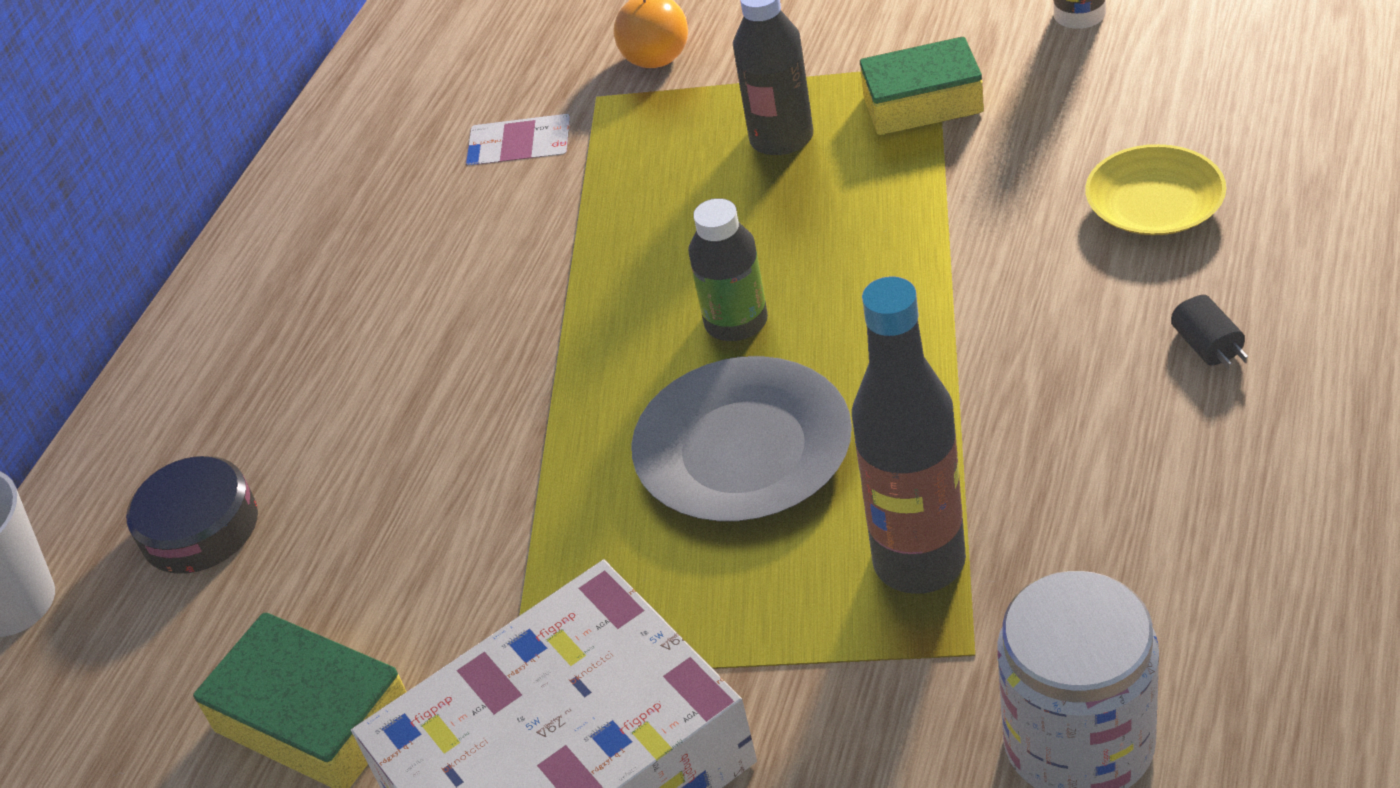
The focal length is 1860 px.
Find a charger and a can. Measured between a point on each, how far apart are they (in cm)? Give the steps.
Charger: at (1209, 331), depth: about 125.9 cm
Can: at (192, 514), depth: about 127.5 cm
Gap in the image plane: about 70.5 cm
Depth gap = 127.5 - 125.9 = 1.6 cm
Total distance = sqrt(gap in the image plane^2 + depth gap^2) = sqrt(70.5^2 + 1.6^2) = 70.5 cm
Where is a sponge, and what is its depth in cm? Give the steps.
Pixel: (922, 85)
Opposite edges: (864, 98), (980, 72)
Apparent size = sqrt((980 - 864)^2 + (98 - 72)^2) = 119 px
Physical size: about 9.3 cm
Depth = focal length * physical size / apparent size = 1860 * 9.3 / 119 = 145.4 cm
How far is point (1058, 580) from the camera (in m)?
1.028
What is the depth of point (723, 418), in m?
1.301
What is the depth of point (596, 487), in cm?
128.0
